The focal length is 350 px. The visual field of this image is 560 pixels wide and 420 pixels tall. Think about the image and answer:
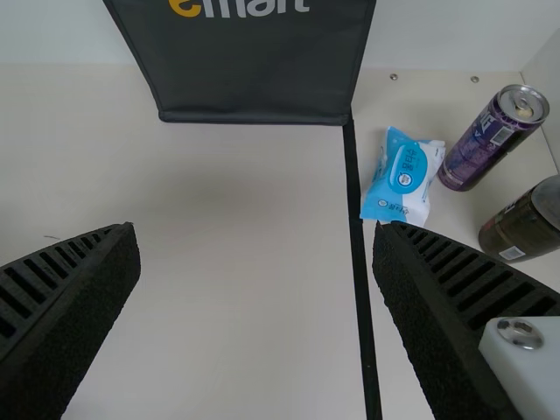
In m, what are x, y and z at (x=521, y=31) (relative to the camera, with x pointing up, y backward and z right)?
(0.281, -0.535, 0.380)

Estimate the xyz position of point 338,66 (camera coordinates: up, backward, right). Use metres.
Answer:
(0.188, -0.449, 0.075)

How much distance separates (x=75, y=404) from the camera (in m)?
0.377

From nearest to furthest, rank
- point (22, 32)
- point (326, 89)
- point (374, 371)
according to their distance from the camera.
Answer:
point (374, 371) → point (326, 89) → point (22, 32)

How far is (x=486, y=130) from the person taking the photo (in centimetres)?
39.5

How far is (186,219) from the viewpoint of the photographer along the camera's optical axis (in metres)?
0.473

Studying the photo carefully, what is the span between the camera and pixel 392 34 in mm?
544

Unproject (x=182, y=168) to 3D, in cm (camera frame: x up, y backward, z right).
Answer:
(6.1, -50.7, -14.5)

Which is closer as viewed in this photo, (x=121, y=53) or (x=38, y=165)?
(x=38, y=165)

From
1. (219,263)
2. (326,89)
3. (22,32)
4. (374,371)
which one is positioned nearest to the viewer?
(374,371)

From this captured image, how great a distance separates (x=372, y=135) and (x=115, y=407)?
497mm

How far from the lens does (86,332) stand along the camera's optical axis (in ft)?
0.269

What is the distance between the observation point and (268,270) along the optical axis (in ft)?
1.458

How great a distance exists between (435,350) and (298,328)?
1.183ft

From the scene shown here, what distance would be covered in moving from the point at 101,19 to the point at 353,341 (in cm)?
58.8

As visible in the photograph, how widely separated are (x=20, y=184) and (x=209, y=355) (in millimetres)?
371

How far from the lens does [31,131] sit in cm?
53.0

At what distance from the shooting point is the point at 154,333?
0.409 m

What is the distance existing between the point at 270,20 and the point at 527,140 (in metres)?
0.445

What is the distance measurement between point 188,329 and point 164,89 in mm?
331

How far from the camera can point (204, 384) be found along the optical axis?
0.387 meters

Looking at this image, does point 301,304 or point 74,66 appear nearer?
point 301,304
